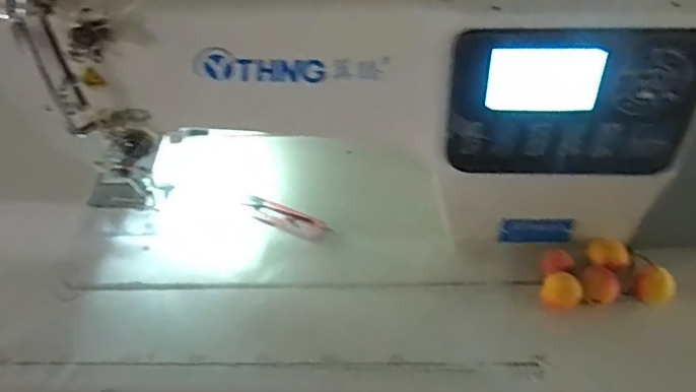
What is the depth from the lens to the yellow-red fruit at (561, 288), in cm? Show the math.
Edge pixels: (539, 291), (583, 291)
Physical span parallel to the image plane ≈ 3.4 cm
Span in pixels = 583 − 539 = 44 px
Focal length ≈ 580 px
Depth = focal length × physical span ÷ span in pixels = 580 × 3.4 ÷ 44 = 44.8 cm
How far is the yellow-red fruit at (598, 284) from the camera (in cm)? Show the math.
Edge pixels: (581, 284), (621, 284)
Physical span parallel to the image plane ≈ 3.0 cm
Span in pixels = 621 − 581 = 40 px
Depth = focal length × physical span ÷ span in pixels = 580 × 3.0 ÷ 40 = 43.5 cm
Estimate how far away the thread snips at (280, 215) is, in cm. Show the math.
Edge pixels: (242, 202), (325, 234)
Physical span parallel to the image plane ≈ 8.1 cm
Span in pixels = √((325 − 242)² + (234 − 202)²) = 89 px
Depth = focal length × physical span ÷ span in pixels = 580 × 8.1 ÷ 89 = 52.8 cm
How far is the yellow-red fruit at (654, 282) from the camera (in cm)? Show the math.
Edge pixels: (632, 287), (677, 287)
Physical span parallel to the image plane ≈ 3.4 cm
Span in pixels = 677 − 632 = 45 px
Depth = focal length × physical span ÷ span in pixels = 580 × 3.4 ÷ 45 = 43.8 cm
